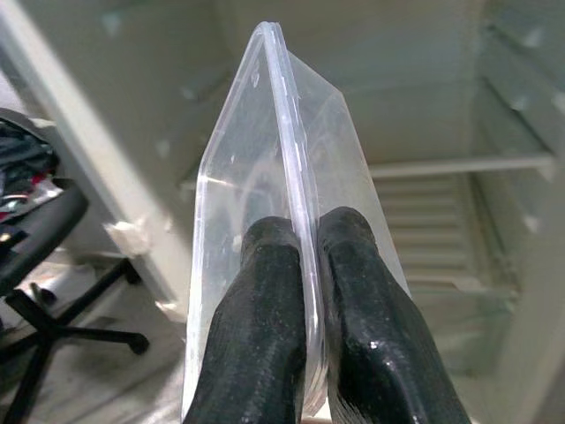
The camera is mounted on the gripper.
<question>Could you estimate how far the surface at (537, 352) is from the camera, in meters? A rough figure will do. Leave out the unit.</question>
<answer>0.37</answer>
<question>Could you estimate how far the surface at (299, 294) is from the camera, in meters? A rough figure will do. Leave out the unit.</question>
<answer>0.06</answer>
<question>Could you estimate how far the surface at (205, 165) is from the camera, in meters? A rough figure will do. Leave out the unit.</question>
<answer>0.23</answer>
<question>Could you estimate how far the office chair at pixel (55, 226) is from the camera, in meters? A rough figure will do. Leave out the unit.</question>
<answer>0.84</answer>
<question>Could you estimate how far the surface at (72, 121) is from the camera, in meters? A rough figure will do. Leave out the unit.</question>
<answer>0.30</answer>
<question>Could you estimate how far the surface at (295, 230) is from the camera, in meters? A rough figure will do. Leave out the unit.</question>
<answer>0.08</answer>
